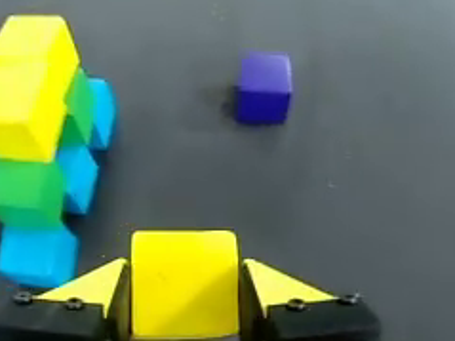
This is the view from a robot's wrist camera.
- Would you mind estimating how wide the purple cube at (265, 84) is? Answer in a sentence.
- The purple cube at (265, 84) has a width of 31 mm.
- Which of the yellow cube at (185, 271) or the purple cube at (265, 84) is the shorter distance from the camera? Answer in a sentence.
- Looking at the yellow cube at (185, 271) and the purple cube at (265, 84), the camera sits closer to the yellow cube.
